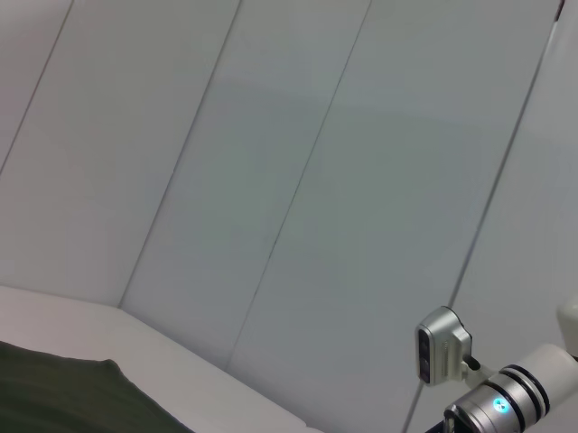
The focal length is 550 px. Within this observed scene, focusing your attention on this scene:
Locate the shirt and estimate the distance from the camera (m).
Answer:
[63,397], 0.631 m

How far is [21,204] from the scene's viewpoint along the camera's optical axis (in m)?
1.032

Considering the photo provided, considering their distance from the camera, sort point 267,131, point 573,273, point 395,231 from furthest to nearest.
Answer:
point 267,131
point 395,231
point 573,273

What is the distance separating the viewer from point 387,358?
0.949 metres

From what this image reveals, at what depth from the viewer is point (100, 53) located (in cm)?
108.5

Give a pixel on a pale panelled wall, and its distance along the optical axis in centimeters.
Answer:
(271, 179), 116.1 centimeters

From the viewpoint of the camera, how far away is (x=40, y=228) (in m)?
1.069

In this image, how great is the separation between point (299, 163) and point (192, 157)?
0.279 meters

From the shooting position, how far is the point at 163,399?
78.2 centimetres

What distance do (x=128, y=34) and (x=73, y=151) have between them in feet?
0.859

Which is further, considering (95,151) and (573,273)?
(95,151)

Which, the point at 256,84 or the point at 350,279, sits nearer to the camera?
the point at 350,279

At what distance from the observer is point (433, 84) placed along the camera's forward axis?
3.409ft

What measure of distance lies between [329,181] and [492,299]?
37.7cm

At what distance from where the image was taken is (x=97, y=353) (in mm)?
869

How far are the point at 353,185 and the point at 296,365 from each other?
36.0 centimetres

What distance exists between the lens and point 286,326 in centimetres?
105.8

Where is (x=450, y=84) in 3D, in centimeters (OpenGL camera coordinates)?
(30.9, 25.1, -102.3)

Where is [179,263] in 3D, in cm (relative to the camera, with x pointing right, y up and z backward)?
(-22.9, -9.7, -121.6)
